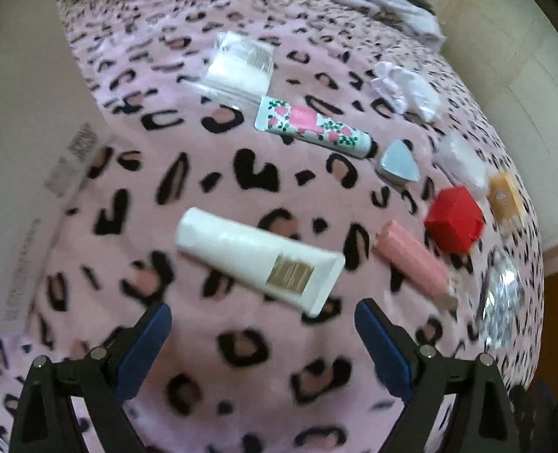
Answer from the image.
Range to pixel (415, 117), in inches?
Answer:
10.1in
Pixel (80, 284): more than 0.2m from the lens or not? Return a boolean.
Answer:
False
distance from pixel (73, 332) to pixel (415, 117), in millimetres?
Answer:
425mm
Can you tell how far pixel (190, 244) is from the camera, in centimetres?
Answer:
13.6cm
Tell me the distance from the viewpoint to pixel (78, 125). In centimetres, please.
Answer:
11.2cm
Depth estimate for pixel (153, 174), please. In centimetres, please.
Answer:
15.7cm
